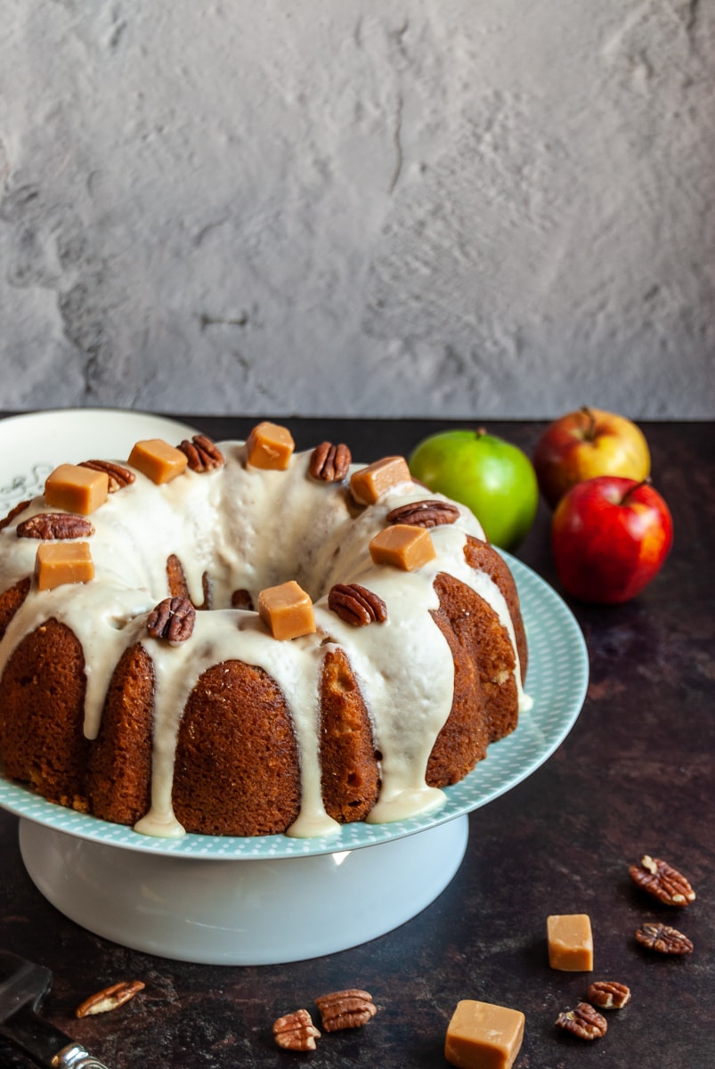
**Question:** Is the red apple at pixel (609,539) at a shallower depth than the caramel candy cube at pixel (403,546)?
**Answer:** no

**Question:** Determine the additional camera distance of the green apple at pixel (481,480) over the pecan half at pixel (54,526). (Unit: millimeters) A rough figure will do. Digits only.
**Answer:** 252

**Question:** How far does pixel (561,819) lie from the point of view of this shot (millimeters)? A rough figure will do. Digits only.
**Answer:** 873

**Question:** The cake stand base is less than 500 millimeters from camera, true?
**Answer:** no

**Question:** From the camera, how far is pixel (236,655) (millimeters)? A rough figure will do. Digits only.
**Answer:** 750

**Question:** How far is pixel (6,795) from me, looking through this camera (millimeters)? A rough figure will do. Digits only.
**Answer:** 761

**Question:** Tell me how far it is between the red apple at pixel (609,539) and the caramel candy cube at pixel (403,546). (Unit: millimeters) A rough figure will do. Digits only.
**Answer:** 263

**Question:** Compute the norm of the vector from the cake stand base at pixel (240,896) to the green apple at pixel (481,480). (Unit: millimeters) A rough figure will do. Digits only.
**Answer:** 356

